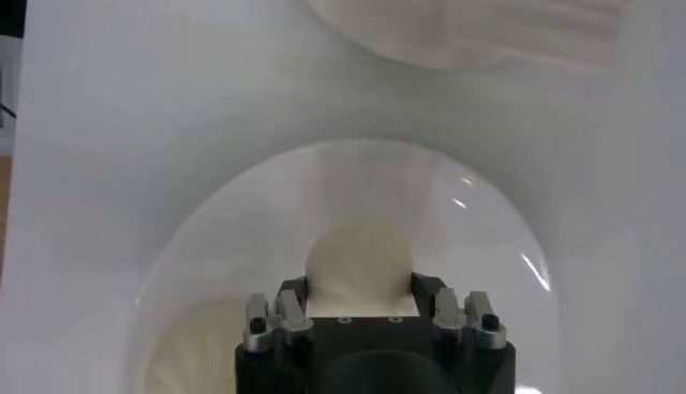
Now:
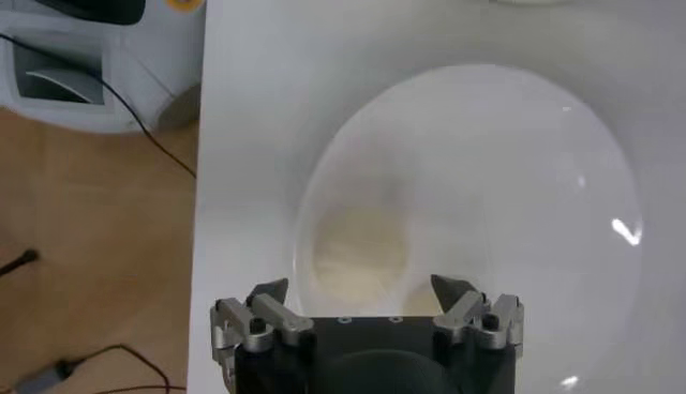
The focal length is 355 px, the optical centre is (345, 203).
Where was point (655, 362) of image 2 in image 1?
out of view
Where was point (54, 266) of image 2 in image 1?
out of view
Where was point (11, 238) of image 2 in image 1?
out of view
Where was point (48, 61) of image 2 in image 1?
out of view
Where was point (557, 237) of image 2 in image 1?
hidden
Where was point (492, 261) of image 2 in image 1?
hidden
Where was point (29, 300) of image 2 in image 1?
out of view
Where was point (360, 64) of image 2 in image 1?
[234, 128]
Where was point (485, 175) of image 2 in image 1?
hidden
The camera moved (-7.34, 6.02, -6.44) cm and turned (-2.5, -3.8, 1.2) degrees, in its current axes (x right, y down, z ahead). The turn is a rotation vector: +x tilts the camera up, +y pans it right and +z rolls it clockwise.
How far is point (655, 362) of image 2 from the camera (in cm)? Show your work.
In image 1: out of view, so can't triangulate
Depth by eye ≈ 36.5 cm
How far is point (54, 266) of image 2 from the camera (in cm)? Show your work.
In image 1: out of view, so can't triangulate
Depth by eye ≈ 101.7 cm
